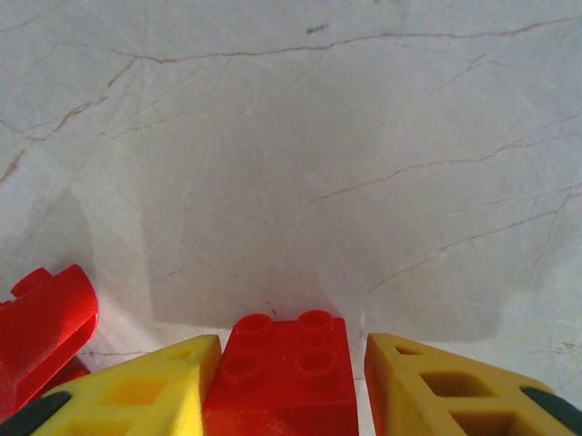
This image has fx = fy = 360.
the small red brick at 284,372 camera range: 7.8 cm
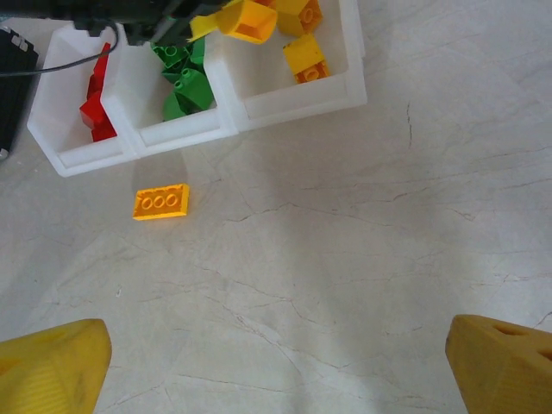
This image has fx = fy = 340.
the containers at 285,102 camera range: 29.8 cm
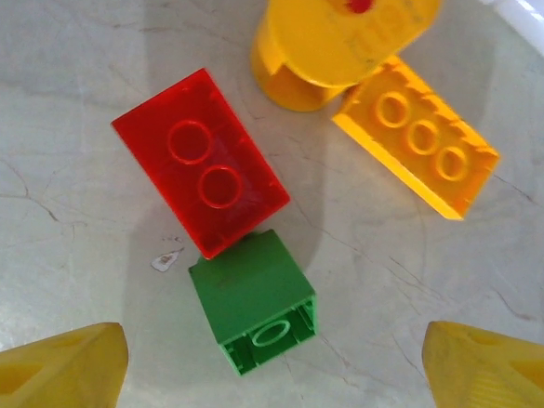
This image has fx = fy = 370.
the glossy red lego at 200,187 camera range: 10.8 cm
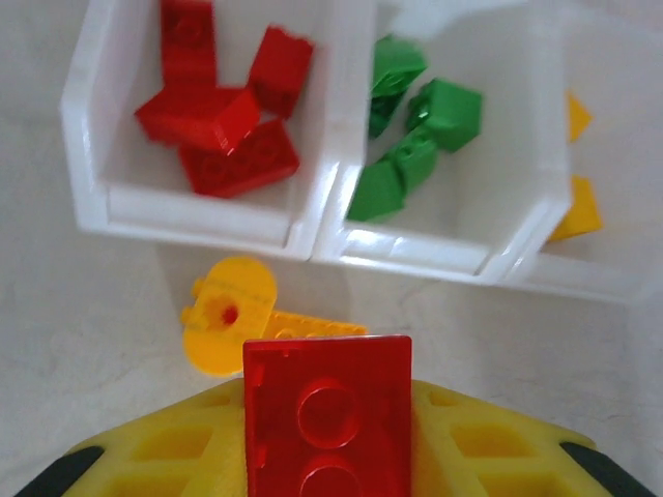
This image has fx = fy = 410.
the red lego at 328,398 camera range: 7.5 cm
